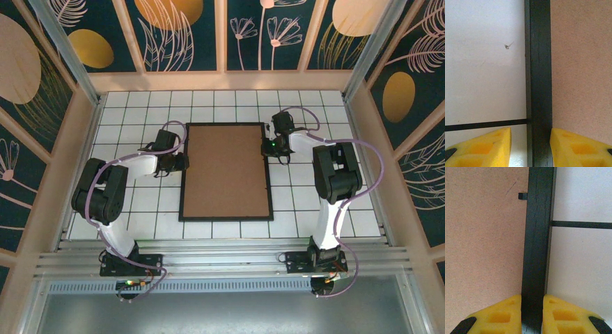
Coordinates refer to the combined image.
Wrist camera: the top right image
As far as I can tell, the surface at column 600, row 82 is 12.1 centimeters from the camera.
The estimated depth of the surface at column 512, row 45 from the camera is 10.1 centimeters.
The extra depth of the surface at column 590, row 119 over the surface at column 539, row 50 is 2.4 centimeters.
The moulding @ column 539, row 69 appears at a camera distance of 9.4 centimeters.
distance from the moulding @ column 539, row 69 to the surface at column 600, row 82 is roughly 6.3 centimeters
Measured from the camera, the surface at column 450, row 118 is 9.2 centimeters away.
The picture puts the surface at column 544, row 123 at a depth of 9.4 centimeters.
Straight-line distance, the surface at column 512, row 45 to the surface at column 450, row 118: 6.6 centimeters.
